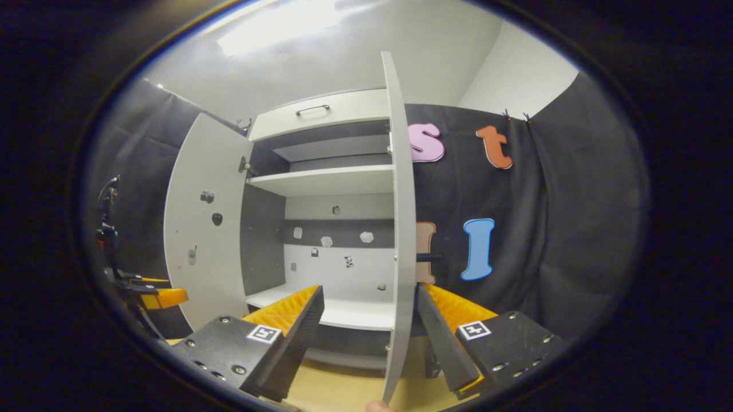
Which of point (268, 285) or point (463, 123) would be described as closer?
point (268, 285)

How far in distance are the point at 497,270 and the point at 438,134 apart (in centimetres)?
74.4

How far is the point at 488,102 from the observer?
1.05m

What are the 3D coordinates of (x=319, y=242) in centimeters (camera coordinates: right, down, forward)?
(-20.4, 15.8, 74.6)

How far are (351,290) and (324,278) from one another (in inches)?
5.18

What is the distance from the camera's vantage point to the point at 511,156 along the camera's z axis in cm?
65.6

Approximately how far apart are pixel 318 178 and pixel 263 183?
20.6 cm

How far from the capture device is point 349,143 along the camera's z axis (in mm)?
599

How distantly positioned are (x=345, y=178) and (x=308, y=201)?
34.1 centimetres

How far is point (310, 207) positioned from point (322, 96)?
1.678 feet

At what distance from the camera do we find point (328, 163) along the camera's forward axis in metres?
0.74

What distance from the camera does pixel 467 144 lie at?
703 millimetres

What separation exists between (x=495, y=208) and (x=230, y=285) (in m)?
1.03

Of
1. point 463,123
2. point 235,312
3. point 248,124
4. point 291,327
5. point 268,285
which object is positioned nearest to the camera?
point 291,327

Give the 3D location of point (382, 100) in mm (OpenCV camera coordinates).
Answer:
(45, -364, 447)

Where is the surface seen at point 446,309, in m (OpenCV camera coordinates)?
(0.053, 0.076, 0.098)

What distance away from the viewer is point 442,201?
2.285 ft

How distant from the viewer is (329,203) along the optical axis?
75.8cm

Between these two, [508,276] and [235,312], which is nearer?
[235,312]

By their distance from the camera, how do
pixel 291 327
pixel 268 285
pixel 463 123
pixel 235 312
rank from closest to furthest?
pixel 291 327 → pixel 235 312 → pixel 268 285 → pixel 463 123

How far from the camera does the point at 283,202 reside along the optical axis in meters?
0.76

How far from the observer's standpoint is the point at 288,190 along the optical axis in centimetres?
63.6

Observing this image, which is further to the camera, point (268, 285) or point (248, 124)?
point (248, 124)
